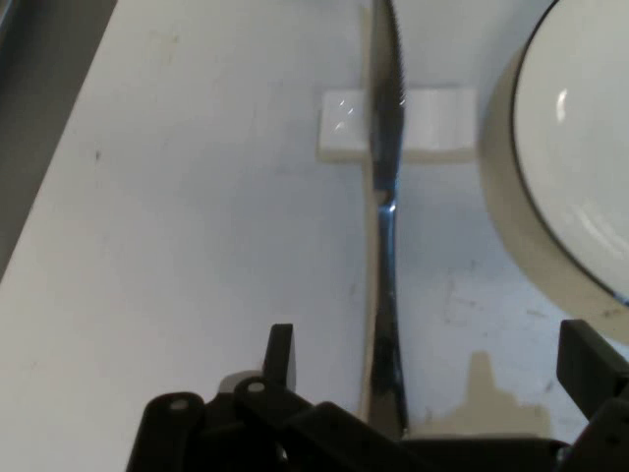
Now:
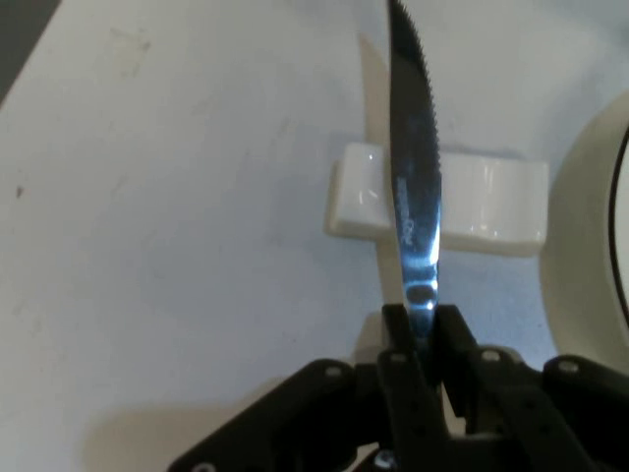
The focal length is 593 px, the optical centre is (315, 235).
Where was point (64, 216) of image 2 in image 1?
[130, 171]
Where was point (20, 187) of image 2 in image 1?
[98, 152]
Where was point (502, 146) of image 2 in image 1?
[447, 79]
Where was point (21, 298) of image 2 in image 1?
[107, 230]
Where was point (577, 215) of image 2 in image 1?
[506, 126]
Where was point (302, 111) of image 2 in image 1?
[293, 73]
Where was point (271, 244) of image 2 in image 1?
[278, 174]
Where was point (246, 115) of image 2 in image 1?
[252, 81]
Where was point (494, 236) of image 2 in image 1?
[437, 147]
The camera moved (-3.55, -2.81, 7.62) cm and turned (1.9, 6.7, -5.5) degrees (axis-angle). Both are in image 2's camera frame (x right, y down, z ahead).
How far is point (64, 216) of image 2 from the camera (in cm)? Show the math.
In image 1: (130, 171)
Lens distortion: small
Corrected for the turn = (130, 171) rotated by (-1.9, -6.7, 5.5) degrees = (58, 167)
Disparity in y = 167 − 216 = -49 px
Pixels from centre = 167 − 235 = -68 px
Depth = (focal length × move down − pixels from centre × move ahead) ÷ disparity = (593 × (-2.81) − (-68) × 7.62) ÷ (-49) = (-1666.33 − (-518.16)) ÷ (-49) = -1148.17 ÷ (-49) = 23.4 cm
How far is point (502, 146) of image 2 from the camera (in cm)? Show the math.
In image 1: (447, 79)
Lens distortion: small
Corrected for the turn = (447, 79) rotated by (-1.9, -6.7, 5.5) degrees = (388, 112)
Disparity in x = 388 − 502 = -114 px
Pixels from centre = 388 − 315 = 73 px
Depth = (focal length × move right − pixels from centre × move ahead) ÷ disparity = (593 × (-3.55) − 73 × 7.62) ÷ (-114) = (-2105.15 − 556.26) ÷ (-114) = -2661.41 ÷ (-114) = 23.3 cm
